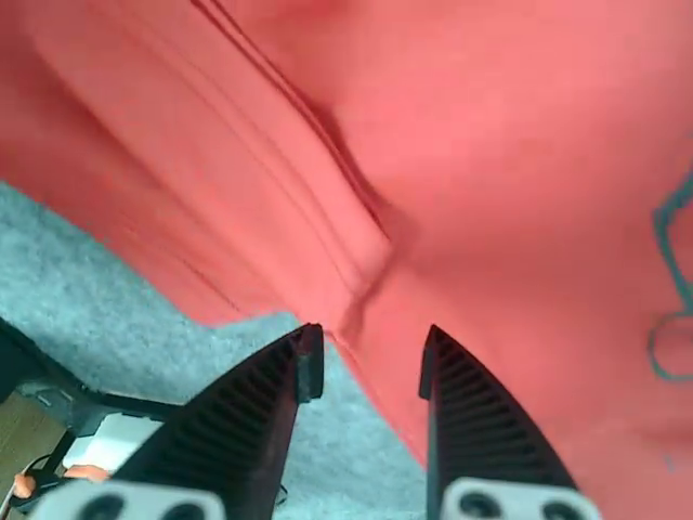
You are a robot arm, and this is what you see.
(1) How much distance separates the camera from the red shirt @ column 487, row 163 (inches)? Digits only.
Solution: 5.2
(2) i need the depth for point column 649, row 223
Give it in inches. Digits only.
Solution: 5.4
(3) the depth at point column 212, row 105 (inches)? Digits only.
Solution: 5.3
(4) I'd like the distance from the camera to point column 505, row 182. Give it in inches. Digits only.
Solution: 5.4
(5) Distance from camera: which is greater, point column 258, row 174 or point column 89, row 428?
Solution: point column 89, row 428
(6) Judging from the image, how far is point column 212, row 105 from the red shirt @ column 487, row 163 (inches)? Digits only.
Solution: 3.0
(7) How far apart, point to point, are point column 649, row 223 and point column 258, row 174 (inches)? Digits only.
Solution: 4.4
